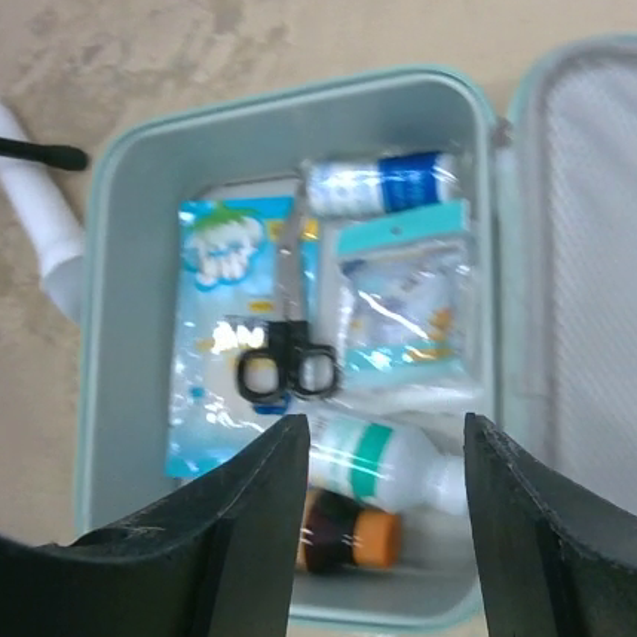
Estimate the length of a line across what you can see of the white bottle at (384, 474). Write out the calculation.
True size ≈ 4.2 cm
Edges: (378, 506), (395, 423)
Apparent size = √((395 - 378)² + (506 - 423)²) = 85 px
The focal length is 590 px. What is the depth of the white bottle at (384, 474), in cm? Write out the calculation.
Depth = focal length · true size / apparent size = 590 · 4.2 / 85 = 29.2 cm
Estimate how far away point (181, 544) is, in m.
0.067
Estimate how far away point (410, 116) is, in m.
0.297
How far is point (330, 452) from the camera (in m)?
0.293
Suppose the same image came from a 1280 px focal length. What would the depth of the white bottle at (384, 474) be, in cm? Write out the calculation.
Depth = focal length · true size / apparent size = 1280 · 4.2 / 85 = 63.2 cm
